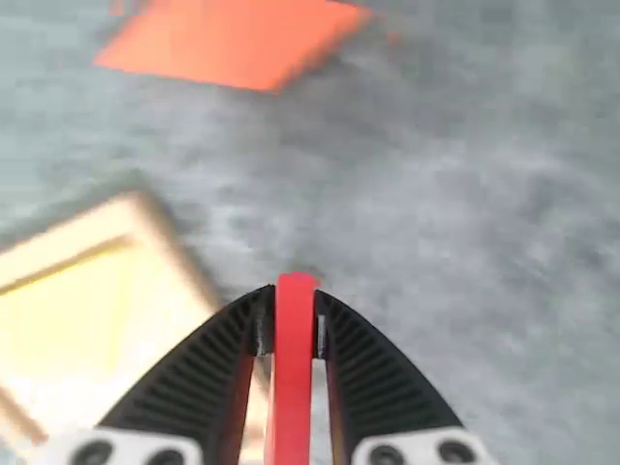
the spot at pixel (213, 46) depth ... 131 millimetres.
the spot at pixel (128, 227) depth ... 158 millimetres.
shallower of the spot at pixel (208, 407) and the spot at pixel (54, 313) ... The spot at pixel (208, 407).
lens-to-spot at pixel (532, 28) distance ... 125 millimetres.
